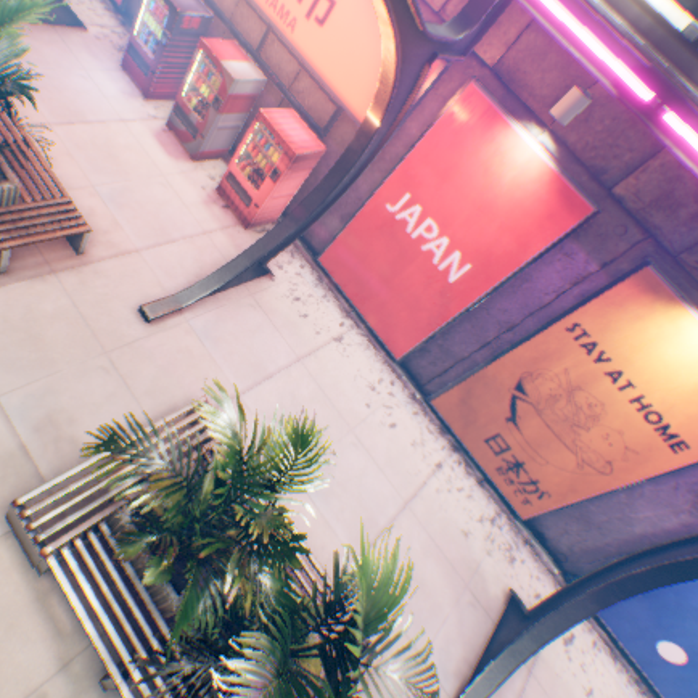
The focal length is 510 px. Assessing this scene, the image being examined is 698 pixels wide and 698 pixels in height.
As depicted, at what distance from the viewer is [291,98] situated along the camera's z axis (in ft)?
31.1

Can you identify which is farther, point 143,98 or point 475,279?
point 143,98

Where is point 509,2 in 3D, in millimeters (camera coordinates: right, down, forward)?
(1995, -4429, 6579)

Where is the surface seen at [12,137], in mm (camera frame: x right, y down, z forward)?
(-5716, -3593, 7832)

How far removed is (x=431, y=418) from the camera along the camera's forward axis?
34.0ft

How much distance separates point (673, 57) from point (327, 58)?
6549mm

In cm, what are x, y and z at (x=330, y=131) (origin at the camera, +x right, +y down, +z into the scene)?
(-39, -410, 941)

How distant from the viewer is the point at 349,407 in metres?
9.32

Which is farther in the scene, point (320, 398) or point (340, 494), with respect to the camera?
point (320, 398)

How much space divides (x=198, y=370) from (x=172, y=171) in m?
4.50

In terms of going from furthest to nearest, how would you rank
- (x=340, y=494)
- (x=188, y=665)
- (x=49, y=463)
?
(x=340, y=494)
(x=49, y=463)
(x=188, y=665)

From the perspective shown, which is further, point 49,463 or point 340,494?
point 340,494

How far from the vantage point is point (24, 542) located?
17.2ft

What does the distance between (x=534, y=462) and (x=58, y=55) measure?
39.4 ft

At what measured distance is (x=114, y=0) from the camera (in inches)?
435

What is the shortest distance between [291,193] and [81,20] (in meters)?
6.49

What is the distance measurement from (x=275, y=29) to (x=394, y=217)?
408 cm

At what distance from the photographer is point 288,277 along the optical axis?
10121 millimetres

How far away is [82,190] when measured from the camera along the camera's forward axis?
322 inches

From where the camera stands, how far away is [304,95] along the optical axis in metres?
9.42

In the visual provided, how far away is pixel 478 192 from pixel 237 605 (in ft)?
21.8

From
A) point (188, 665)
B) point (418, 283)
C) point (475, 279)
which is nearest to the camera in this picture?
point (188, 665)

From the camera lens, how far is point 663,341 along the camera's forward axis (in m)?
7.70
